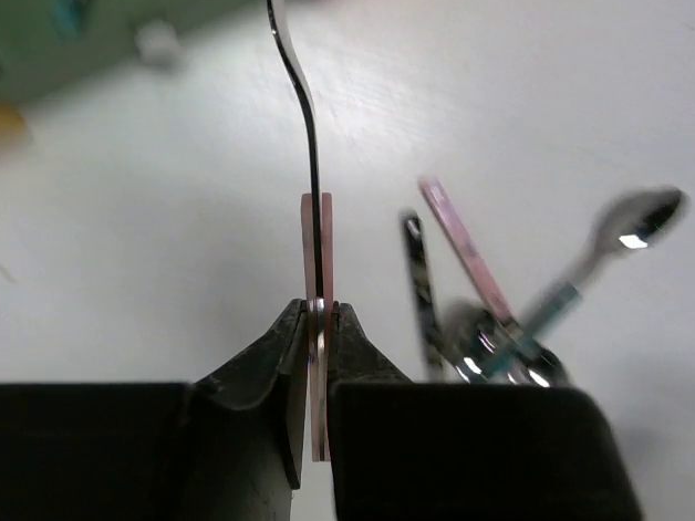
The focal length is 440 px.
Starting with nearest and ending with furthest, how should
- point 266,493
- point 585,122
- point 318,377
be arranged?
1. point 266,493
2. point 318,377
3. point 585,122

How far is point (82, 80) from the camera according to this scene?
255mm

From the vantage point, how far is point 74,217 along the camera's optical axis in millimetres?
271

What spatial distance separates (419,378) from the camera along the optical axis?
1.067 ft

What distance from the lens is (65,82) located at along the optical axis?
254mm

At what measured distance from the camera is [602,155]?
304 millimetres

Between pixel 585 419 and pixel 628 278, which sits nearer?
pixel 585 419

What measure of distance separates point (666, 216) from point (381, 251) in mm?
197

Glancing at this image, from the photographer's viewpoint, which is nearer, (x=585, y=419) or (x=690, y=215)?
(x=585, y=419)

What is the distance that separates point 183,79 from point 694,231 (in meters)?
0.375

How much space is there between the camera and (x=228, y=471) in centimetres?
5.1

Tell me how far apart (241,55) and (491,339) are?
0.249m

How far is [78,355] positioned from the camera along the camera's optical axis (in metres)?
0.291

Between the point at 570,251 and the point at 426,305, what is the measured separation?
4.47 inches

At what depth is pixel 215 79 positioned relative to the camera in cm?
26.4

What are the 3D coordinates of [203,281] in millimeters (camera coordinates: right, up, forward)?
(-97, -14, 290)

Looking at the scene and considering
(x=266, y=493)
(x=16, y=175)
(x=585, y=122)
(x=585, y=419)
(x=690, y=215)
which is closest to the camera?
(x=585, y=419)

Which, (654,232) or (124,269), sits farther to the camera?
(654,232)

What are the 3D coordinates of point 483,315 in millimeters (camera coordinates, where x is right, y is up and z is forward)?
(94, -38, 302)

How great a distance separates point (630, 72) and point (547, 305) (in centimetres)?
16.8

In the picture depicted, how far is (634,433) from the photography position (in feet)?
1.181

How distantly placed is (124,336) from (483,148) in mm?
275

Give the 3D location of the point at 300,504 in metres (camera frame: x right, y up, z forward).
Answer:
(-0.037, -0.193, 0.339)
